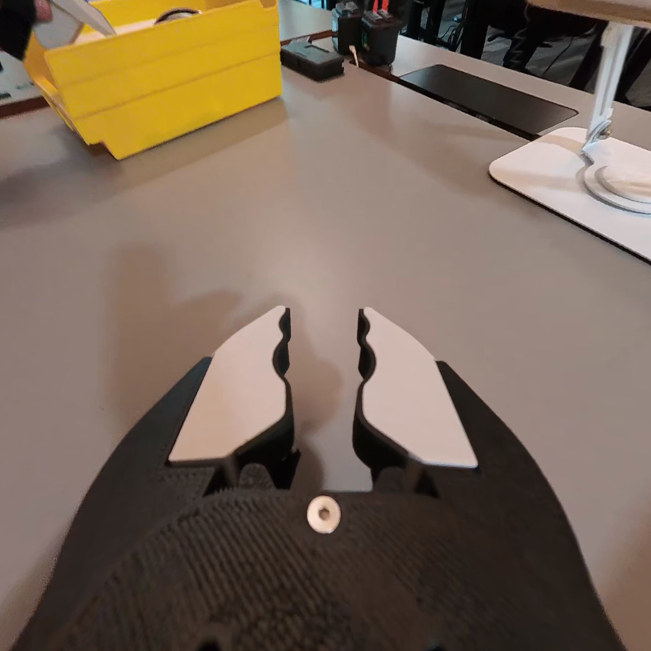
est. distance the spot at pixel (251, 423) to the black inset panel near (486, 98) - 544 mm
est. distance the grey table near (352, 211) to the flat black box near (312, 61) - 368 mm
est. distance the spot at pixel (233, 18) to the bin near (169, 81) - 108 mm
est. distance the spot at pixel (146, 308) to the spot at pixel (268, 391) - 190 mm
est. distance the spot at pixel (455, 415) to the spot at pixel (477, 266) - 192 mm
